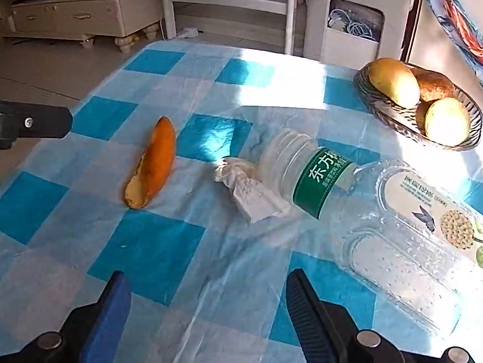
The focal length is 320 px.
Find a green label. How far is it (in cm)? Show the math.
Pixel: (326, 166)
Edges: (301, 208), (336, 153)
Size in the image = √((336 − 301)² + (208 − 153)²) = 65 px
Real size ≈ 3.6 cm
Distance = focal length × real size ÷ size in the image = 320 × 3.6 ÷ 65 = 17.7 cm
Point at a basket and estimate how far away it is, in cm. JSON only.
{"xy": [395, 117], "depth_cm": 25.5}
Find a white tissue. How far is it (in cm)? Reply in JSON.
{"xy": [253, 197], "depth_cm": 19.0}
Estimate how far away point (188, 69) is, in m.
0.33
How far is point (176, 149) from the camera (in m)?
0.25
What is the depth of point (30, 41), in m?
1.78
